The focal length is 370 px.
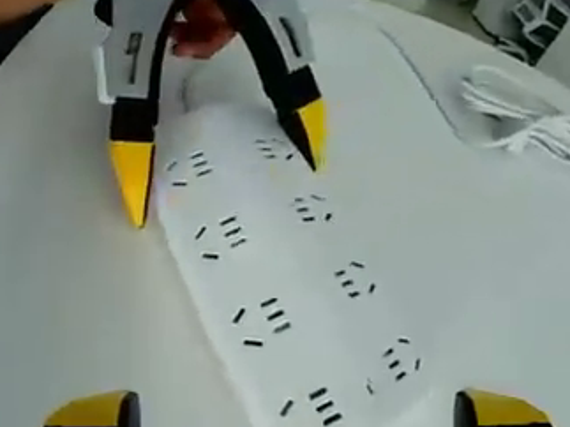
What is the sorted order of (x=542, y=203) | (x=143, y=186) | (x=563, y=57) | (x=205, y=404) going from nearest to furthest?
(x=205, y=404) < (x=143, y=186) < (x=542, y=203) < (x=563, y=57)

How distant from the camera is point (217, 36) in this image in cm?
21.2

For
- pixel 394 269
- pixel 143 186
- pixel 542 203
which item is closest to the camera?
pixel 143 186

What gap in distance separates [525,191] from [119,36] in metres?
0.361

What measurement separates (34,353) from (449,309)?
24.1 centimetres

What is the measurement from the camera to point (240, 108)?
9.16 inches

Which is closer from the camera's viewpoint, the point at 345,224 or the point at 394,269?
the point at 345,224

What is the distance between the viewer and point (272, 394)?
0.473ft

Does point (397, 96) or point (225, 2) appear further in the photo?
point (397, 96)

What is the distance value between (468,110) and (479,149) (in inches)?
2.56

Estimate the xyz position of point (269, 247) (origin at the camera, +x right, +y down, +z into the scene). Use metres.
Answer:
(-0.008, 0.016, 0.176)

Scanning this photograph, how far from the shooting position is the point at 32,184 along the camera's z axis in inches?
7.72

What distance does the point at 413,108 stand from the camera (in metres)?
0.337

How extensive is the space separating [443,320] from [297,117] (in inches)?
6.10

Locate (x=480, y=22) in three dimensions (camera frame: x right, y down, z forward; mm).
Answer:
(1883, -1915, 2938)

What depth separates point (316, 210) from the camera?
200mm

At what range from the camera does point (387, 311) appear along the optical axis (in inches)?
6.81

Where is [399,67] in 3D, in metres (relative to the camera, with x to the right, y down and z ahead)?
(0.125, -0.163, 0.379)

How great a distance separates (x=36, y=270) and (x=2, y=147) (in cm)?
10.7

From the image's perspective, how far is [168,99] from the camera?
263mm

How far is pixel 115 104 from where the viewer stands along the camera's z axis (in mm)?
165

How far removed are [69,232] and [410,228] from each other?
217 mm
